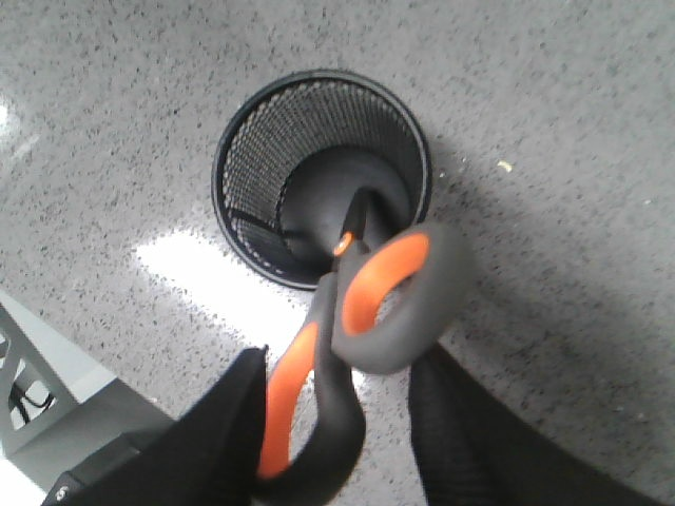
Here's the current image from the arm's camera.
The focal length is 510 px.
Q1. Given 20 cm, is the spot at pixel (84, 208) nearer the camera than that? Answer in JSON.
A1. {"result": false}

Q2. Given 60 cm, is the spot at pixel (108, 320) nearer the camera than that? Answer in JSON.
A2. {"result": true}

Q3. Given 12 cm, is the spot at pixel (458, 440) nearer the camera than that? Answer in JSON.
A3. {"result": true}

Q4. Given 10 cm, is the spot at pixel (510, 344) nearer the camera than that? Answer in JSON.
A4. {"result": false}

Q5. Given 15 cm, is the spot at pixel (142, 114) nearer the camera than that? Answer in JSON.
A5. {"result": false}

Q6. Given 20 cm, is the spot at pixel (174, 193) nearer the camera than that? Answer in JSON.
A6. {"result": false}

